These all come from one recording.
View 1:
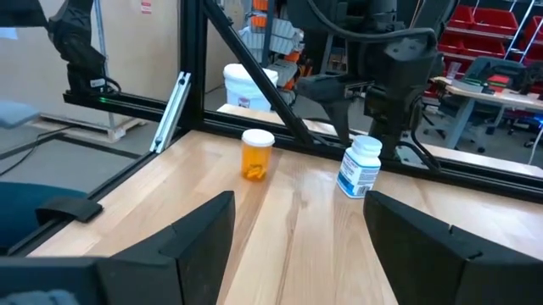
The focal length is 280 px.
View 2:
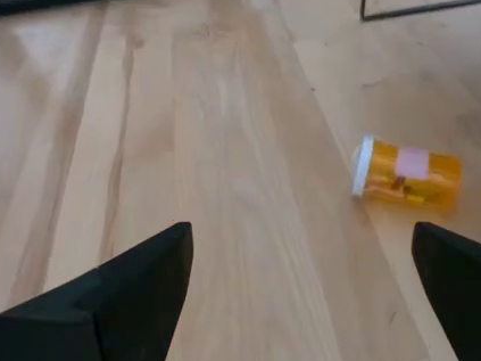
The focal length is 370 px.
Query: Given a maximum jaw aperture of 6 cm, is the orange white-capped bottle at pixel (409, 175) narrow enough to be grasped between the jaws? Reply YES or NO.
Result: YES.
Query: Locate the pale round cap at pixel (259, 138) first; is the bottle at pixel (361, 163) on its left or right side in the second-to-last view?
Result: right
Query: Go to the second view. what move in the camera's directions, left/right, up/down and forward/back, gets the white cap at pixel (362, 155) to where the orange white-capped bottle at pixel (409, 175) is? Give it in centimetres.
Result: right 3.0; down 1.4; back 0.8
